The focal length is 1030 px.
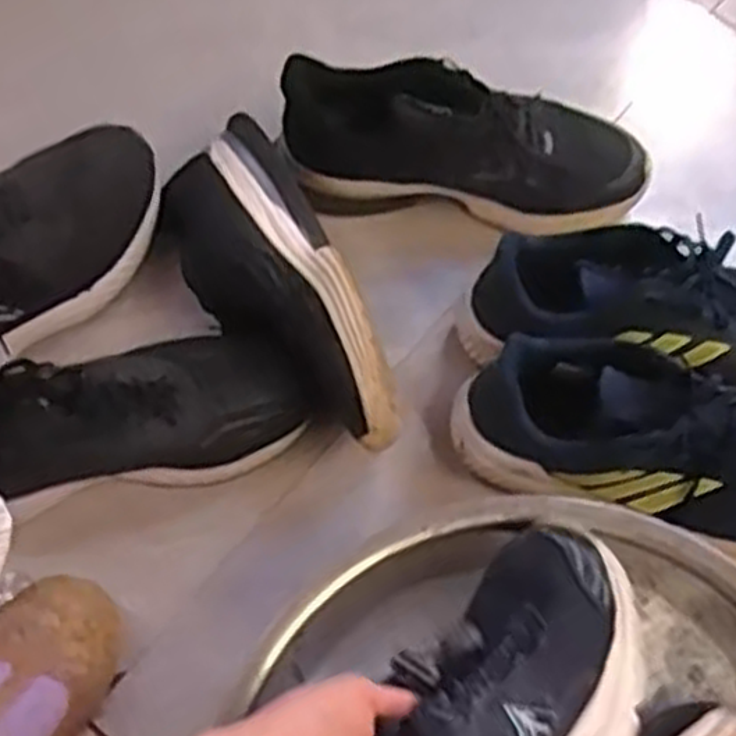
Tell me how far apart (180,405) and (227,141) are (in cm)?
22.5

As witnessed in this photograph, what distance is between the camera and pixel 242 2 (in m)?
0.958

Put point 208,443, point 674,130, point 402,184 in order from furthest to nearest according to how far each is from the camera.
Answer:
point 674,130
point 402,184
point 208,443

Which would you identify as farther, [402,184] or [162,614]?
[402,184]

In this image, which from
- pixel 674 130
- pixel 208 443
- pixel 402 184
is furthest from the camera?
pixel 674 130

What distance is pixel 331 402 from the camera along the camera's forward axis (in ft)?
2.315

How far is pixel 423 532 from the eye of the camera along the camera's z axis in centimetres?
63.1

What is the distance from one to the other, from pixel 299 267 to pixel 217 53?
13.97 inches

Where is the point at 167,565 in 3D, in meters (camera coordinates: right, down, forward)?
(-0.146, 0.144, 0.738)

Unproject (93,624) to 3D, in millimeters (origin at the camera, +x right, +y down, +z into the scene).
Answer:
(-188, 175, 689)

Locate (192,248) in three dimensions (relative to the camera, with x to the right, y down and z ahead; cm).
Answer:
(-13.5, -9.1, 79.7)

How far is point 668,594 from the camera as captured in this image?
0.664 metres

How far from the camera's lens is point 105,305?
80.7 centimetres

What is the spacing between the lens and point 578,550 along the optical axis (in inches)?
23.69

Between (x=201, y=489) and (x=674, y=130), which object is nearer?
(x=201, y=489)

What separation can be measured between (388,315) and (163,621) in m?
0.294

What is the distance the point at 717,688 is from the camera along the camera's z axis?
0.635 m

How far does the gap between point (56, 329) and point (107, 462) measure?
0.155 m

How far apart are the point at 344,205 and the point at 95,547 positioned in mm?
336

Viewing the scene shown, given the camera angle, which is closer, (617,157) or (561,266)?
(561,266)

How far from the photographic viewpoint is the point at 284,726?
0.441 m

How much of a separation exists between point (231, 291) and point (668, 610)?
0.376 metres

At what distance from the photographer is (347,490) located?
0.755 meters
